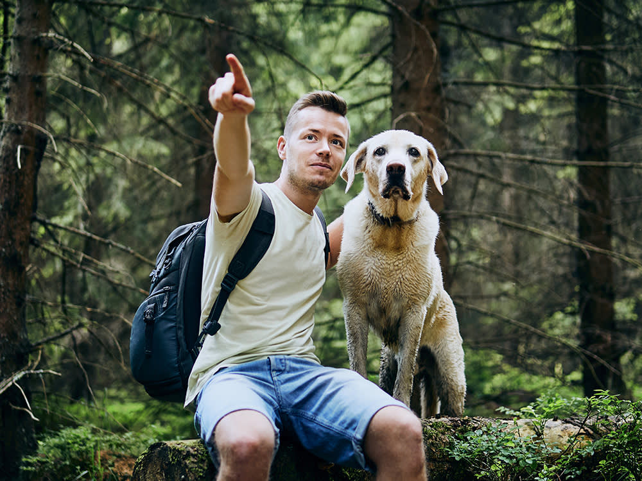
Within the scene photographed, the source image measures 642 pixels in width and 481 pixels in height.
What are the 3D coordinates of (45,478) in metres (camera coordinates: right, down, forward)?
(-2.40, 2.08, 4.63)

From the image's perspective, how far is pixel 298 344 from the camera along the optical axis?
289 centimetres

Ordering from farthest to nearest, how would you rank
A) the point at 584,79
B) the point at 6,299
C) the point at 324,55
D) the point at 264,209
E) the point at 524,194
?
the point at 524,194, the point at 324,55, the point at 584,79, the point at 6,299, the point at 264,209

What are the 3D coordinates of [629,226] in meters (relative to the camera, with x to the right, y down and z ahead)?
(5.18, -0.23, 8.91)

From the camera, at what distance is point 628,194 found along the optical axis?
32.0ft

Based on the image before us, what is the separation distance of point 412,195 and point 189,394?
2.00m

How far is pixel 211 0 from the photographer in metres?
8.80

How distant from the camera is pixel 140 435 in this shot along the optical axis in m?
5.41

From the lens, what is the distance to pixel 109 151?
188 inches

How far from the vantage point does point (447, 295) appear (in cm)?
436

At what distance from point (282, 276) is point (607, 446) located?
2.29 metres

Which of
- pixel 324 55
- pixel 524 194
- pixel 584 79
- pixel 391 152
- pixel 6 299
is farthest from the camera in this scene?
pixel 524 194

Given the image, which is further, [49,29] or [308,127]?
[49,29]

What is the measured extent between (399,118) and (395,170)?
5.81 feet

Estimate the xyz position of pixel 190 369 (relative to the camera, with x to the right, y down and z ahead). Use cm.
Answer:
(-71, 70, 288)

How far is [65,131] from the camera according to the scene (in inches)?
312

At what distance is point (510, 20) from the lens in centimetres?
975

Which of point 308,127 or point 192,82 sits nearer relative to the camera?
point 308,127

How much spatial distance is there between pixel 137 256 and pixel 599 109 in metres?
7.39

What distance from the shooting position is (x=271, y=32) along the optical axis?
30.0 feet

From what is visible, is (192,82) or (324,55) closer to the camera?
(192,82)

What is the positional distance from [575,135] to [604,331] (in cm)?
346

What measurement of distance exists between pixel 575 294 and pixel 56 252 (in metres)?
7.80
